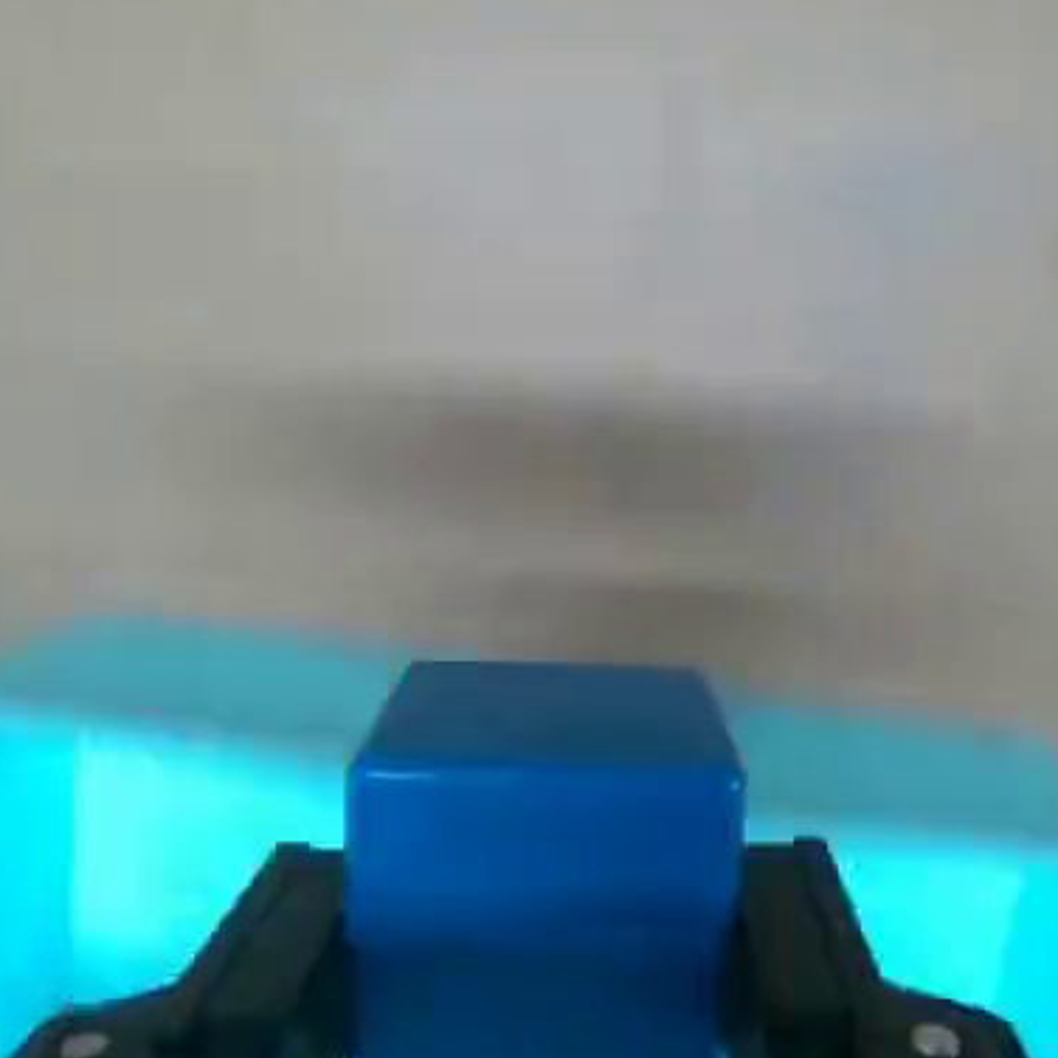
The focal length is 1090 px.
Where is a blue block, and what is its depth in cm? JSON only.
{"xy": [541, 814], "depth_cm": 11.9}
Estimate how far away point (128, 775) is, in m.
0.33
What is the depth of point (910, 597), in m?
0.32
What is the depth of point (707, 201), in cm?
29.9
